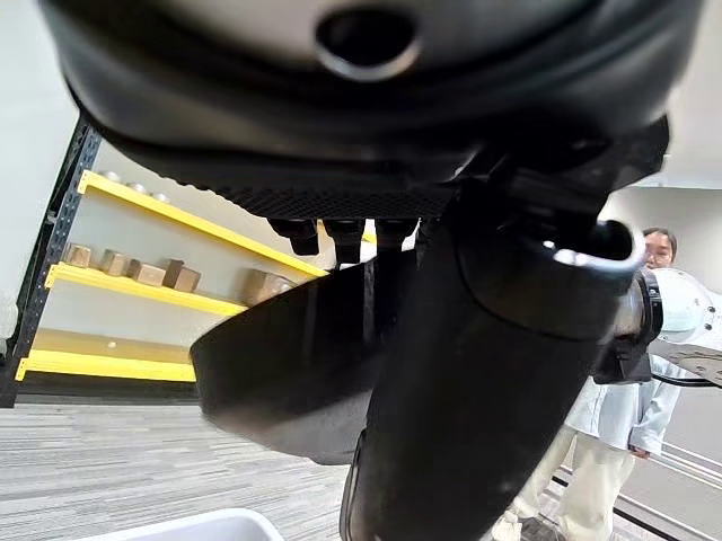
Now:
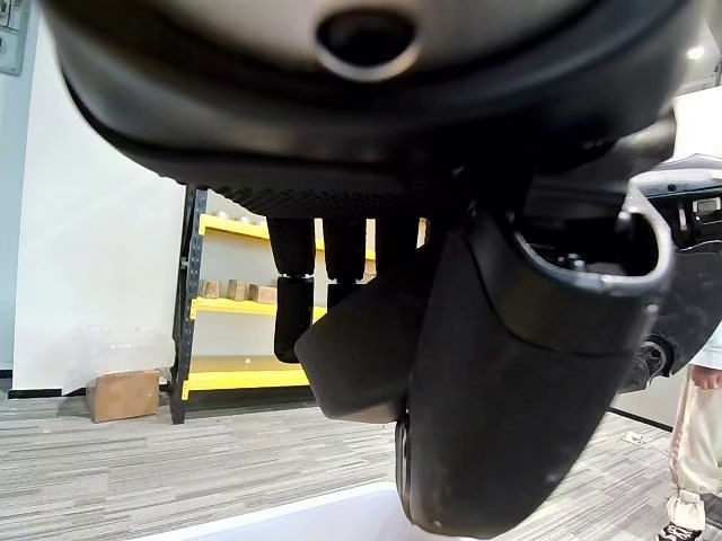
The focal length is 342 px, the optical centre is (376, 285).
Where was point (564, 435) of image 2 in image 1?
on the gripper
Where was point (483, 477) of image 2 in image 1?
on the gripper
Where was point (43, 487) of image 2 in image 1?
out of view
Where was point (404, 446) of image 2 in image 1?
on the gripper
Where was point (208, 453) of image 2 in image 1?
[39, 449]
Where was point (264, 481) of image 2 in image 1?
[105, 487]
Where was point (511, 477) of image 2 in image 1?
on the gripper
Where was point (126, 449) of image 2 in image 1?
out of view
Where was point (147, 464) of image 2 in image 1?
out of view
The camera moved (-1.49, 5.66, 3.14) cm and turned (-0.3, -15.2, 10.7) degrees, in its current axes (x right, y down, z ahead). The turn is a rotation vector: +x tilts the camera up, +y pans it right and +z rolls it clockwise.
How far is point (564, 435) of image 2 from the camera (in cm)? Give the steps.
Match in image 1: it moves with the camera, so can't triangulate
Depth by eye ≈ 7.4 cm
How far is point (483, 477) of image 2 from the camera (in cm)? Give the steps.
Match in image 1: it moves with the camera, so can't triangulate
Depth by eye ≈ 8.1 cm
